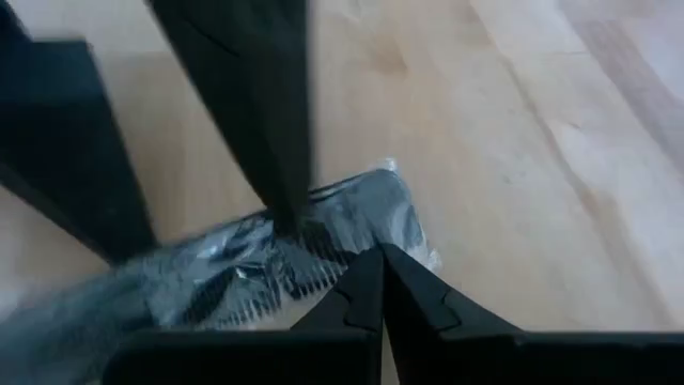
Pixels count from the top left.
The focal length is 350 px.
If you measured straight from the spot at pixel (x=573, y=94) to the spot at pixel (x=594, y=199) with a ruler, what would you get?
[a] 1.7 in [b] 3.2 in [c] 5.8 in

[a] 1.7 in

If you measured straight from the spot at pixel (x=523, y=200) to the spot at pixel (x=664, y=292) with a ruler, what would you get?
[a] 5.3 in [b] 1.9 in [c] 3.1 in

[b] 1.9 in

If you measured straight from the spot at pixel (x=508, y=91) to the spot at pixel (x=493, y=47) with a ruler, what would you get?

0.9 in

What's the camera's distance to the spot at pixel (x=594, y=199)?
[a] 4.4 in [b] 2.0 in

[a] 4.4 in

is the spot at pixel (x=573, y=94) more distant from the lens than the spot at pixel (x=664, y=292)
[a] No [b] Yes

[b] Yes

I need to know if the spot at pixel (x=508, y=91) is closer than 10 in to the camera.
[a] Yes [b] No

[a] Yes

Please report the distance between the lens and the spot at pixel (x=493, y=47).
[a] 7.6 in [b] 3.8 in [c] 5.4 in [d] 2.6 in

[c] 5.4 in

